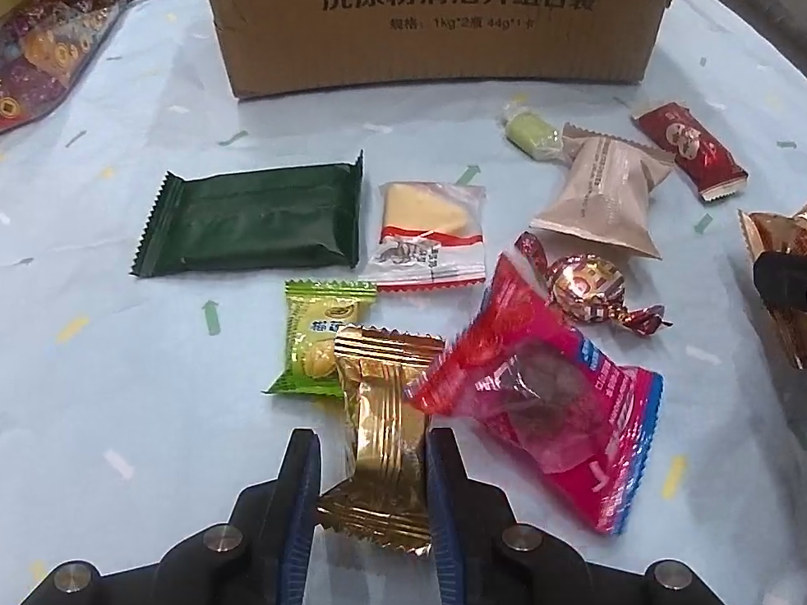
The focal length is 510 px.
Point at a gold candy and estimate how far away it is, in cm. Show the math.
Location: (381, 415)
Opposite edges: (374, 543), (390, 331)
Size in pixels = √((390 − 374)² + (543 − 331)²) = 213 px
True size ≈ 5.5 cm
Depth = focal length × true size ÷ size in pixels = 510 × 5.5 ÷ 213 = 13.2 cm
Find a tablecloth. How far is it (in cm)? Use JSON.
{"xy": [7, 382], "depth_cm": 16.7}
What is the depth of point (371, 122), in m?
0.229
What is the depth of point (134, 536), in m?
0.136
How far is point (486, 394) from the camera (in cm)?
12.3
